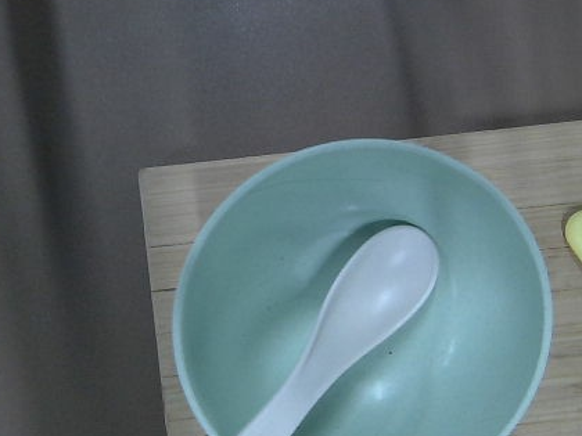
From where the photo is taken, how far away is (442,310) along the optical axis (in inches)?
10.70

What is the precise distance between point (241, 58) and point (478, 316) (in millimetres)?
186

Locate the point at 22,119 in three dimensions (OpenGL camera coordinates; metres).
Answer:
(-0.143, 0.052, -0.351)

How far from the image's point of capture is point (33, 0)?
1.159ft

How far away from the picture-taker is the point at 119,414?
342 millimetres

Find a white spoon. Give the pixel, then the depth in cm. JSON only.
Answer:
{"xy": [331, 355], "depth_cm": 25.2}

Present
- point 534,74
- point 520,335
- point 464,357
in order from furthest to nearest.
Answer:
point 534,74
point 464,357
point 520,335

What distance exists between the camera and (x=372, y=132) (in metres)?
0.345

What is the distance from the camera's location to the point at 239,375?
0.826 ft

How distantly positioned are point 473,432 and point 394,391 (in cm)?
4.1

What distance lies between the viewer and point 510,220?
222 mm

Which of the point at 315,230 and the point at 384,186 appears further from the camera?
the point at 315,230

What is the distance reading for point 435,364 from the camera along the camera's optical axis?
0.272 metres

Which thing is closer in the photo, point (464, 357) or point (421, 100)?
point (464, 357)

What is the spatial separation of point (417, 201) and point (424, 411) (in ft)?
0.291

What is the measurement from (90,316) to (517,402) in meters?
0.222

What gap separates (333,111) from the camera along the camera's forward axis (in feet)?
1.135

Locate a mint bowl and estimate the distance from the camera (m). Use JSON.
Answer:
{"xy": [484, 330], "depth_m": 0.258}

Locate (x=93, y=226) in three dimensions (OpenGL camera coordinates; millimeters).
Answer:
(-105, -5, -347)
